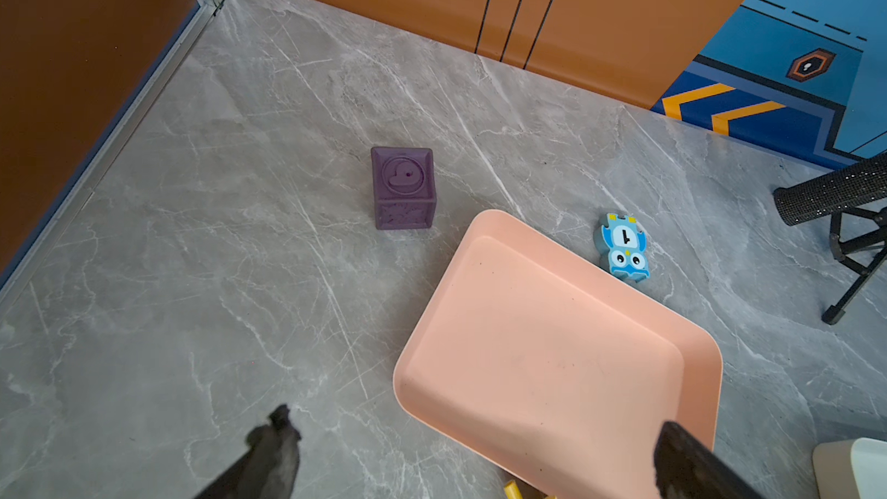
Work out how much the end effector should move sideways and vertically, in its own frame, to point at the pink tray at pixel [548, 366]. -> right 0.063 m, then down 0.171 m
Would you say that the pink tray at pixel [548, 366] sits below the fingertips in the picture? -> no
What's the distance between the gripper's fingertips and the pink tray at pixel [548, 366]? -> 0.266 m
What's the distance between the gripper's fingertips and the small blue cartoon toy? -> 0.342 m
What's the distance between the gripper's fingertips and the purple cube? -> 0.271 m
